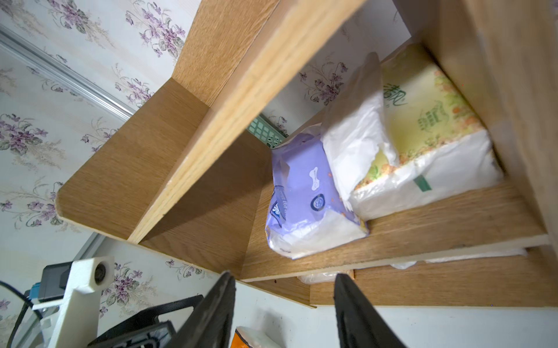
> the depth at the purple pack @ 305,193? Roughly is fine. Write numbers in words.
seventeen centimetres
> Let me know the depth of the white-yellow pack @ 429,142. Roughly is fine. Write numbers in words.
twelve centimetres
> Tell me the distance between the camera and the spot at 305,153. Roughly is fine. Write numbers in words.
nineteen centimetres
